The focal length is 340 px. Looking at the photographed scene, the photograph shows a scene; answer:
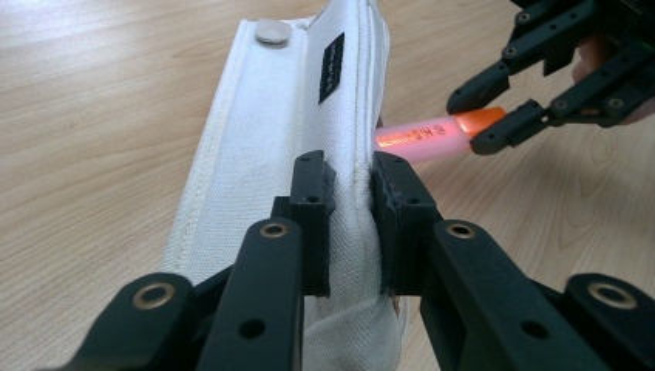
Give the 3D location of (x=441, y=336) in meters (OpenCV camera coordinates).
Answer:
(0.024, 0.032, 0.072)

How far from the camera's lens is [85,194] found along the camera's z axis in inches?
6.73

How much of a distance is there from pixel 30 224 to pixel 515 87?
0.406 m

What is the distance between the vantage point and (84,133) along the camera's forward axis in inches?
7.43

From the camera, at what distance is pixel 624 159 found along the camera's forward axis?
1.076ft

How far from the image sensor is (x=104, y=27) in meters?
0.239

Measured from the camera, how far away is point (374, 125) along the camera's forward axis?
5.43 inches

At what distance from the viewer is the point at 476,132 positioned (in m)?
0.197

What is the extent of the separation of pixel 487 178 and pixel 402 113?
0.084 m

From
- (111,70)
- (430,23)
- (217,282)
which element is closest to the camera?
(217,282)

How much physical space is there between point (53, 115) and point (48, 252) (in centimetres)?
8.6

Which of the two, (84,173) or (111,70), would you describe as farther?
(111,70)

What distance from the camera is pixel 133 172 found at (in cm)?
18.4

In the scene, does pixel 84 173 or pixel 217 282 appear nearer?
pixel 217 282

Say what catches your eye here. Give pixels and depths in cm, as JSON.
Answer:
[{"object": "highlighter", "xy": [420, 138], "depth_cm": 18.9}]

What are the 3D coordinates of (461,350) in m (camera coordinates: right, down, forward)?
(0.026, 0.032, 0.065)

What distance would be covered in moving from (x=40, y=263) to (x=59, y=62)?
0.444 feet

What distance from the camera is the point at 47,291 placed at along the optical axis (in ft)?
0.472
